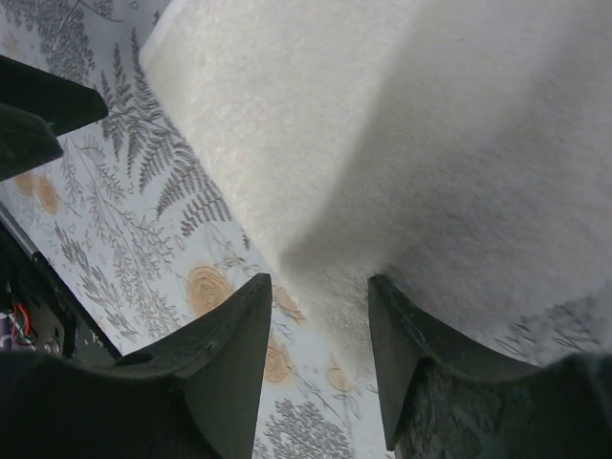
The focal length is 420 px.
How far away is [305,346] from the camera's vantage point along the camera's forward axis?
7.29 inches

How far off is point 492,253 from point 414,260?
2.6 centimetres

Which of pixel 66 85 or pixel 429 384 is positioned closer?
pixel 429 384

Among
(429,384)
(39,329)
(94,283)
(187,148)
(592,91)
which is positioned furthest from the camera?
(39,329)

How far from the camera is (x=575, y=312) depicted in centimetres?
11.4

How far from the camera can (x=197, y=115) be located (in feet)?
0.614

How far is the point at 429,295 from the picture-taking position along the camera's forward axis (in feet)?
0.455

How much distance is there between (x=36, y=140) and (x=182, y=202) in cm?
9.4

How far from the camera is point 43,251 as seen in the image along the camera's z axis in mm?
337

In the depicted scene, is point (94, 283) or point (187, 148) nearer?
point (187, 148)

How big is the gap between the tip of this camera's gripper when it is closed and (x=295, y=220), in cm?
3.0

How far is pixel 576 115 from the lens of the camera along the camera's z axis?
0.334 ft

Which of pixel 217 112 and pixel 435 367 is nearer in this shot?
pixel 435 367

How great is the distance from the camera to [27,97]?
0.192 m

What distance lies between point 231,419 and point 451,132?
0.097 metres

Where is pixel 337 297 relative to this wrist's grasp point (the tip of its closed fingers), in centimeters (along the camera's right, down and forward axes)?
(0.8, 0.8, 1.5)

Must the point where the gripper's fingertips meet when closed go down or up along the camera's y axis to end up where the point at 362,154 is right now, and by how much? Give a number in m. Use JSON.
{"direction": "up", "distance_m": 0.045}

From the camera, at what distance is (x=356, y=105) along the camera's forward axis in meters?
0.139

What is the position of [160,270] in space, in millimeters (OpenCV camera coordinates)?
(-83, 23, 241)

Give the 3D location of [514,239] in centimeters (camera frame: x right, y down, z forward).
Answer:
(6.1, 0.3, 11.9)

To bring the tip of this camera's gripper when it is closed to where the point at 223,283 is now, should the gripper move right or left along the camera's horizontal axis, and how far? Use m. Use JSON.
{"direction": "left", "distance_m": 0.046}

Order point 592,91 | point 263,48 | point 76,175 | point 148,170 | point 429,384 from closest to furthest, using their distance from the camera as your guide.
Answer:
point 429,384
point 592,91
point 263,48
point 148,170
point 76,175

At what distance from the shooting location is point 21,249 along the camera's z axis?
362 mm

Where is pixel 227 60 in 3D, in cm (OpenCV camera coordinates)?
(-3.2, -6.8, 16.9)

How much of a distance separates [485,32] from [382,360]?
0.306 feet

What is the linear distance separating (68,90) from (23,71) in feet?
0.060

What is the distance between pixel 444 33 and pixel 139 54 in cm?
15.2
